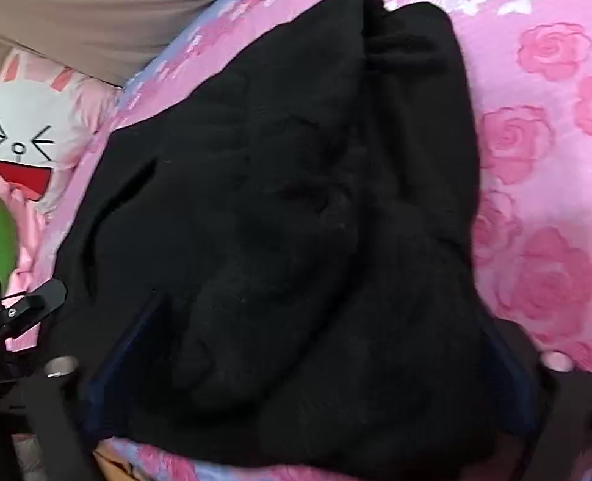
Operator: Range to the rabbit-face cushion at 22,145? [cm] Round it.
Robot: 72 cm
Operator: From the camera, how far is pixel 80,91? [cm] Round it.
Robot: 76 cm
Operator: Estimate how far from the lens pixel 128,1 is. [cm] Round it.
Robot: 54 cm
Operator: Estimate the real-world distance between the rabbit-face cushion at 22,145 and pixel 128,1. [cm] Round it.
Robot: 45 cm
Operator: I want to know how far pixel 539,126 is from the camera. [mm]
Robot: 120 mm
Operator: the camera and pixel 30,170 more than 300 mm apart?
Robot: yes
